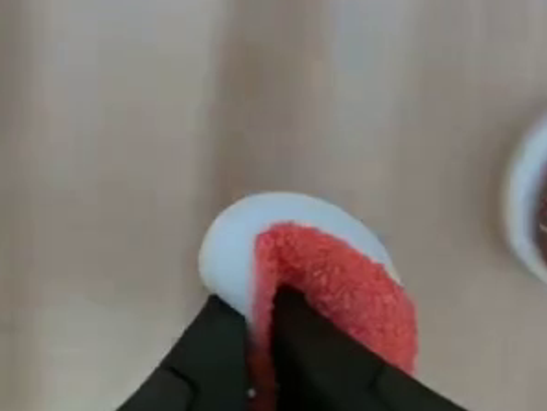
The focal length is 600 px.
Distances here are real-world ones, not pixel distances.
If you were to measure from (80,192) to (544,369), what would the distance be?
13.8cm

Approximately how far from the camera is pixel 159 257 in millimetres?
146

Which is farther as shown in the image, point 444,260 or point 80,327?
point 444,260

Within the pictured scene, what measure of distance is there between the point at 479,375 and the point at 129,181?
11.1 cm

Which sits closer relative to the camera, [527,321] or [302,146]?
[302,146]

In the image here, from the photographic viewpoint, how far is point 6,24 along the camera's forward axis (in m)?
0.128

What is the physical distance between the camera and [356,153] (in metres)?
0.154

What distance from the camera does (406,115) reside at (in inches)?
6.12

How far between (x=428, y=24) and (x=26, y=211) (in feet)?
0.354

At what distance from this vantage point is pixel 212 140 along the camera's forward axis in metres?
0.144

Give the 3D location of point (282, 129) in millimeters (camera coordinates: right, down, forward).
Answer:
(2, -19, 148)

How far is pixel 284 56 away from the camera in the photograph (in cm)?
14.5

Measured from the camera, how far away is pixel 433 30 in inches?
6.03

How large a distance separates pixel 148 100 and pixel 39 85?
25mm

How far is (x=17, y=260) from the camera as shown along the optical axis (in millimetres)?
138

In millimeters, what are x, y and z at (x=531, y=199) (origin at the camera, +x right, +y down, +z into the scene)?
(61, -1, 153)

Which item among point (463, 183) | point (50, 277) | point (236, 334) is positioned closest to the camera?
point (236, 334)

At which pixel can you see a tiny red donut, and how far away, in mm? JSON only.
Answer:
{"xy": [345, 293], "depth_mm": 105}
